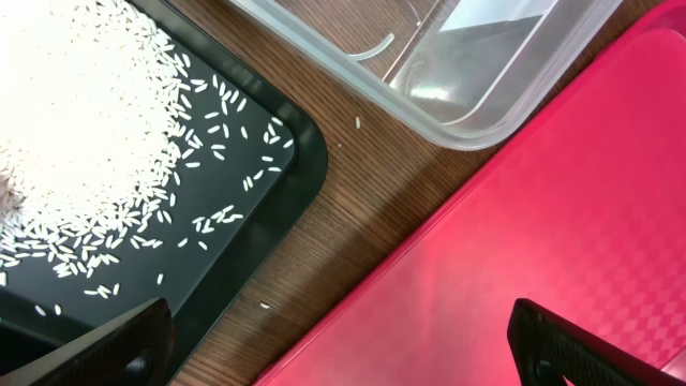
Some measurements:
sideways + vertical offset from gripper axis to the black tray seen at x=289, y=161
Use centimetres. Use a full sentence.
The end effector points straight at the black tray seen at x=289, y=161 after shifting 2.7 centimetres left and 0.7 centimetres up.
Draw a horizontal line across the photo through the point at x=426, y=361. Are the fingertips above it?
Yes.
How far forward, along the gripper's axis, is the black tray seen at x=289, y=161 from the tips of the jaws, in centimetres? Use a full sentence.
The remaining forward travel before the fingers are even with the black tray seen at x=289, y=161 is 10.0 centimetres.
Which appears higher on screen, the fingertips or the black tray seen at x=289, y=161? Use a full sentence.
In the picture, the black tray seen at x=289, y=161 appears higher than the fingertips.
